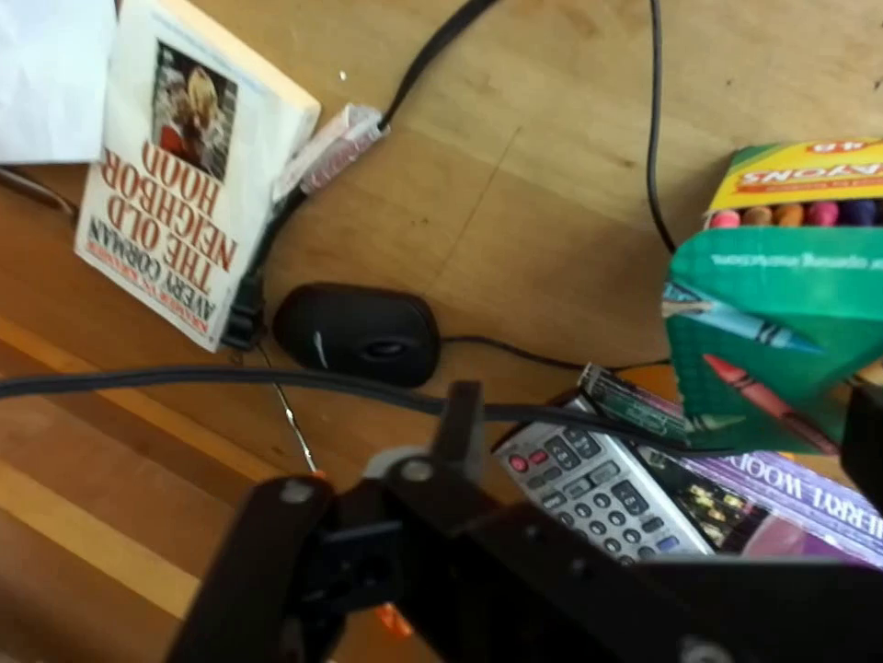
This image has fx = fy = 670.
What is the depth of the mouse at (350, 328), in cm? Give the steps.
Real size: about 9.9 cm
Opposite edges: (275, 313), (440, 347)
Size in pixels = sqrt((440 - 275)^2 + (347 - 313)^2) = 168 px
Distance from the camera = focal length * real size / size in pixels = 670 * 9.9 / 168 = 39.5 cm
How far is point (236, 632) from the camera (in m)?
0.080
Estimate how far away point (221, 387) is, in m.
0.456
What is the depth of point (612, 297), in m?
0.325
